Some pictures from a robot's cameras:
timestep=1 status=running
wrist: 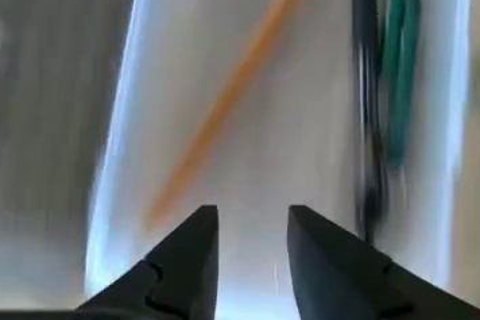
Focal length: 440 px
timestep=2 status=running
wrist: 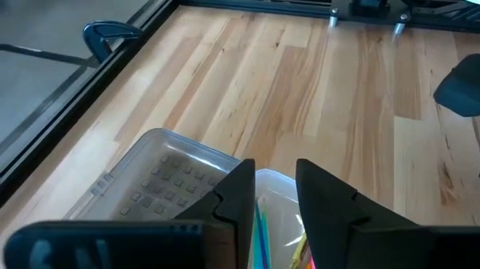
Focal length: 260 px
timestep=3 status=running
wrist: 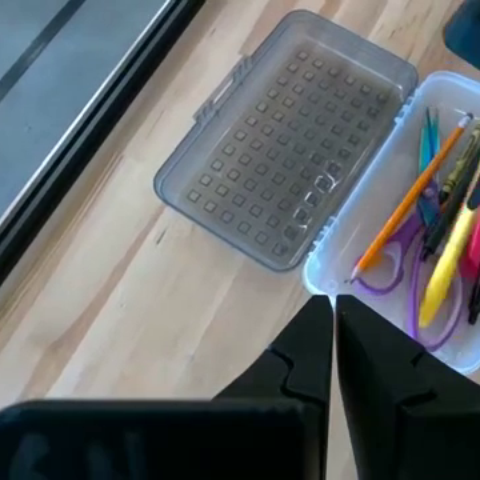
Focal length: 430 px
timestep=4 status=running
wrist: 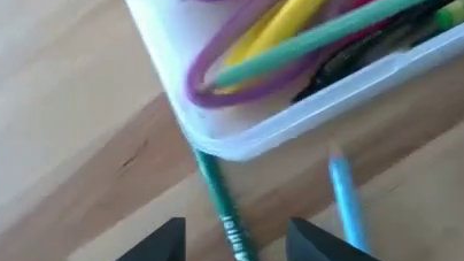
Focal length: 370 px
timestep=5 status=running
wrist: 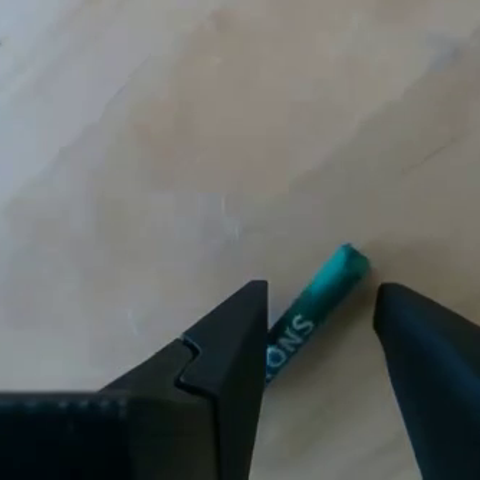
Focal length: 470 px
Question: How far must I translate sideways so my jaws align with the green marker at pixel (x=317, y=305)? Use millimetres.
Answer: left 5 millimeters

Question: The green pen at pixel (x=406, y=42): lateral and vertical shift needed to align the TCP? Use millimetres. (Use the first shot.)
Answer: right 76 millimeters, up 35 millimeters

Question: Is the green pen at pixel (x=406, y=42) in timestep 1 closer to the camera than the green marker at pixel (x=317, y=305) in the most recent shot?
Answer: no

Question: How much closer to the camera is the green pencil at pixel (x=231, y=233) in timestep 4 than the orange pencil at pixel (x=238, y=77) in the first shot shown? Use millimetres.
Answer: 58 millimeters

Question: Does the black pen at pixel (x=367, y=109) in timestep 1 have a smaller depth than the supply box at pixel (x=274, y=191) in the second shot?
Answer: yes

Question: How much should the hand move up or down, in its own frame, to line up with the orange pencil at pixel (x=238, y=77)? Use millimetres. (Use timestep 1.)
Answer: up 17 millimeters

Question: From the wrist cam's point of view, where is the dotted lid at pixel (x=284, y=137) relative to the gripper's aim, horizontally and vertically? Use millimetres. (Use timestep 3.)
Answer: left 24 millimeters, up 11 millimeters

